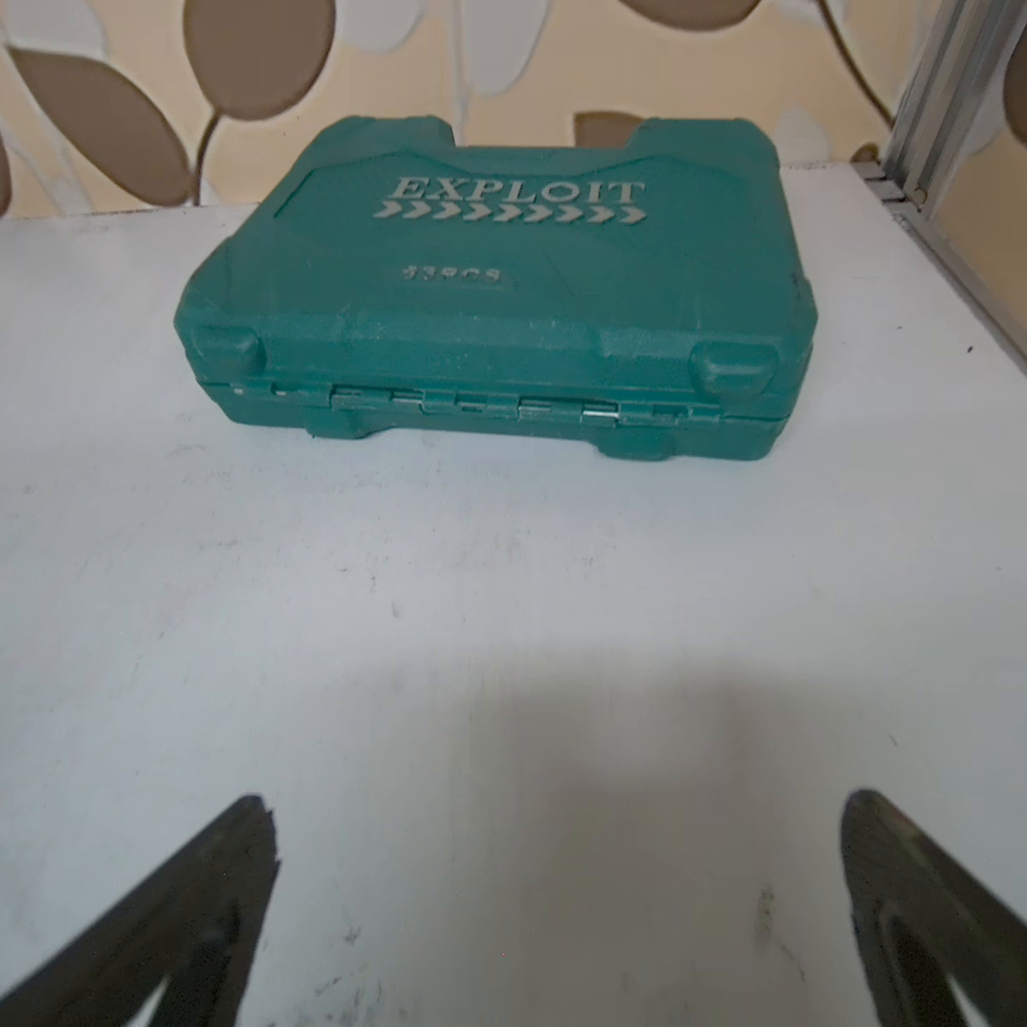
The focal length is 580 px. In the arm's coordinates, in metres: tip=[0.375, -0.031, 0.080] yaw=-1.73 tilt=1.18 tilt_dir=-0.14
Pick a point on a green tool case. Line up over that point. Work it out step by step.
Green tool case: at (571, 293)
Spot straight below the gripper: (560, 906)
Gap right in the image ≈ 0.006 m
Gap up in the image ≈ 0.169 m
Image right, in the arm's axes = (cos(yaw), sin(yaw)) = (cos(-1.73), sin(-1.73)) = (-0.159, -0.987)
Image up, in the arm's axes = (-sin(yaw), cos(yaw)) = (0.987, -0.159)
Move = gap right * image right + gap up * image up = 0.006 * (-0.159, -0.987) + 0.169 * (0.987, -0.159) = (0.166, -0.033) m
Target = tip + move = (0.375, -0.031) + (0.166, -0.033) = (0.541, -0.064) m
Length of the move = sqrt(0.166^2 + (-0.033)^2) = 0.169 m
Lined up already (within 0.02 m)? 0.169 >= 0.02, so no
